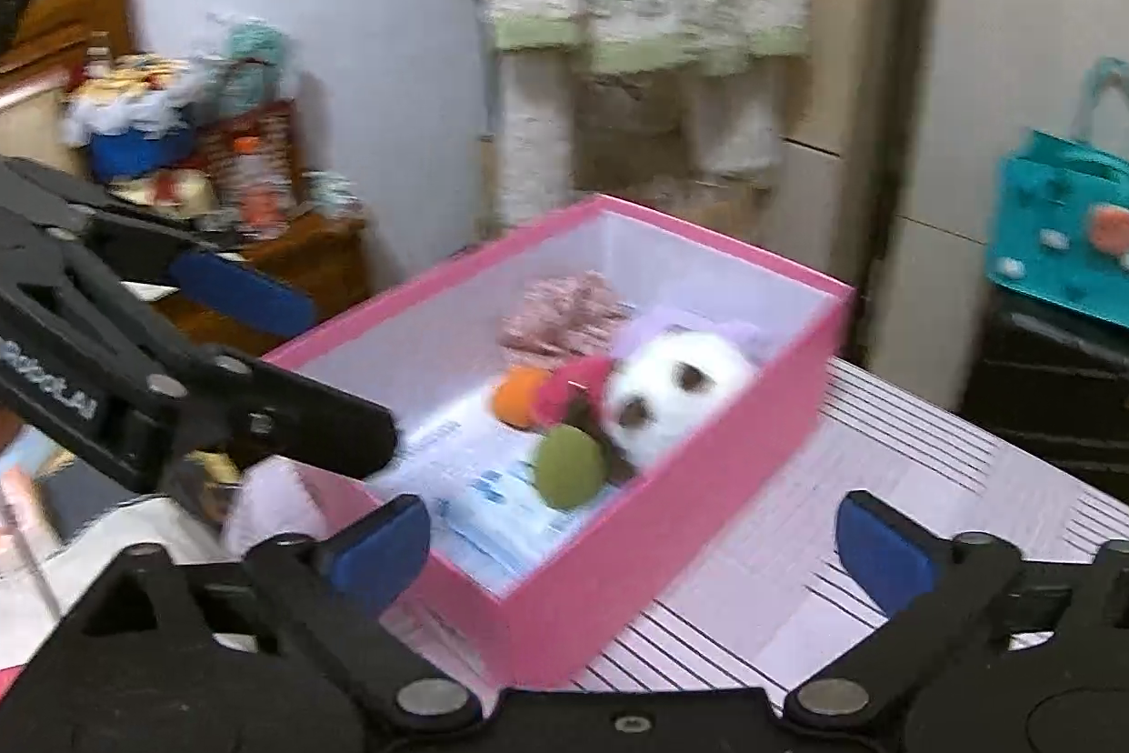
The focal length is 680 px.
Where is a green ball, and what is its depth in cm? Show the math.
Pixel: (567, 459)
Edge pixels: (541, 442), (595, 496)
Span in the image = √((595 − 541)² + (496 − 442)²) = 76 px
Real span ≈ 4.1 cm
Depth = focal length × real span ÷ span in the image = 680 × 4.1 ÷ 76 = 36.7 cm
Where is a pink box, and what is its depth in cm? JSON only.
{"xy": [415, 348], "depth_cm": 40.7}
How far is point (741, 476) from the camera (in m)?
0.36
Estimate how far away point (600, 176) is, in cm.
154.6
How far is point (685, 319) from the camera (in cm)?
44.4
